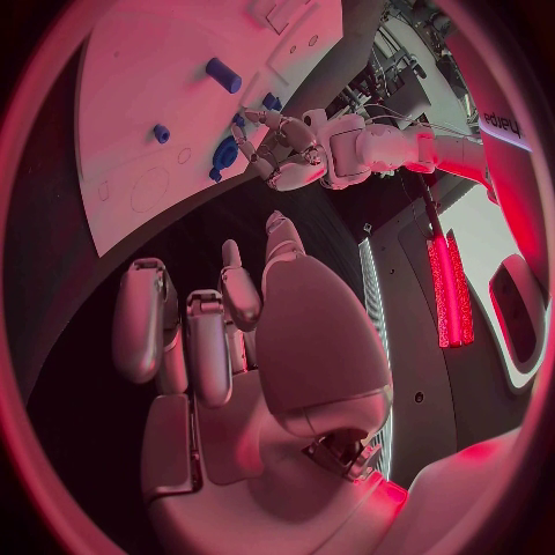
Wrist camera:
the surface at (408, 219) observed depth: 225.7 cm.
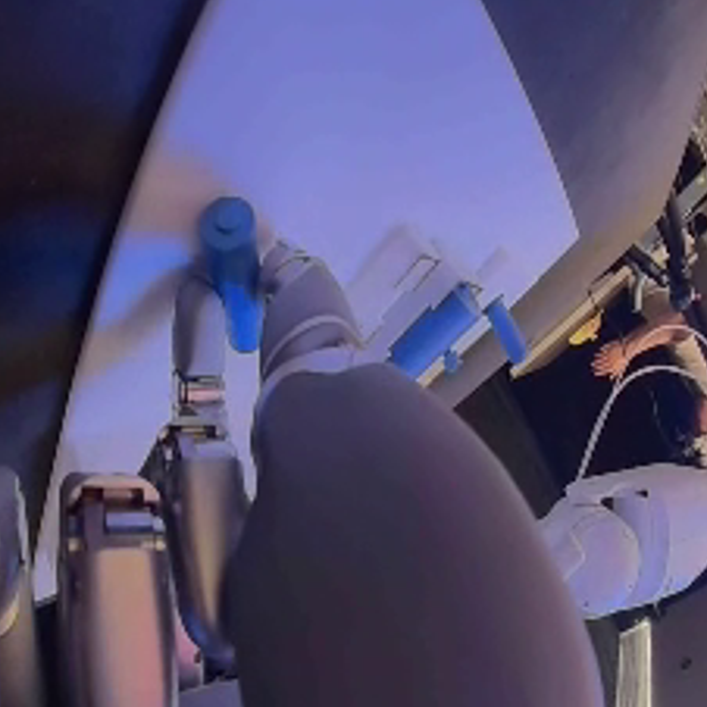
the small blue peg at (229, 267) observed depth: 11.2 cm.
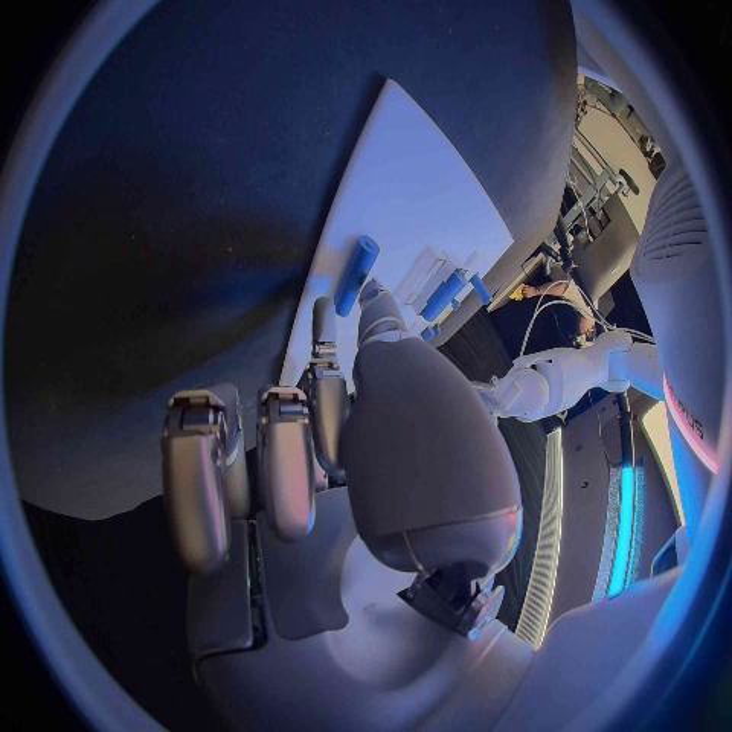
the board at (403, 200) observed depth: 11.2 cm.
